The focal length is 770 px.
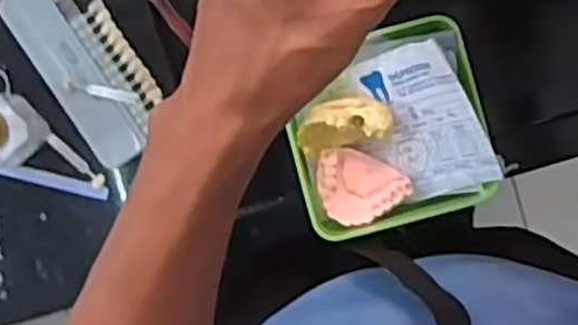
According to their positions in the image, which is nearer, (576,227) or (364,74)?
(364,74)

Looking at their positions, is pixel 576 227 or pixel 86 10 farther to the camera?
pixel 576 227

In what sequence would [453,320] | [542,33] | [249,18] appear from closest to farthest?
[249,18], [453,320], [542,33]

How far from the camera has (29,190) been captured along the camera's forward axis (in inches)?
22.51

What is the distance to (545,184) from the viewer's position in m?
1.448

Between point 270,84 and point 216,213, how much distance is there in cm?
5.9

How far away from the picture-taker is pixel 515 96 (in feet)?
2.805

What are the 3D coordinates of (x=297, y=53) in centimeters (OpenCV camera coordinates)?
(0.3, -4.0, 28.6)

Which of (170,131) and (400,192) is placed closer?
(170,131)

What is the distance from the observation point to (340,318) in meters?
0.498

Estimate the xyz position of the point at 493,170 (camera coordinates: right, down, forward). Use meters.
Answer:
(0.137, 0.005, 0.518)

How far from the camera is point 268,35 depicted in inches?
11.28

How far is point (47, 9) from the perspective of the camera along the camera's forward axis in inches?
22.14

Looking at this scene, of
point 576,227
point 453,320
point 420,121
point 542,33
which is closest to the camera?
point 453,320

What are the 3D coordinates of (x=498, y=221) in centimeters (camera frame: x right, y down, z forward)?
(35.4, 10.1, 131.2)

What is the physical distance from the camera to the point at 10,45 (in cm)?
56.7

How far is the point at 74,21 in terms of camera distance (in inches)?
22.17

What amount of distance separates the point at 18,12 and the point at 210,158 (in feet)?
1.090

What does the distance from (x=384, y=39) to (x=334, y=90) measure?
2.38 inches

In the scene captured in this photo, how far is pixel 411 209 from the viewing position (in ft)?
1.801

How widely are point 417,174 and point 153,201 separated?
0.283 m

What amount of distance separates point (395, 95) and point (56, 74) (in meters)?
0.246

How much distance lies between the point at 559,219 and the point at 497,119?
0.671 m
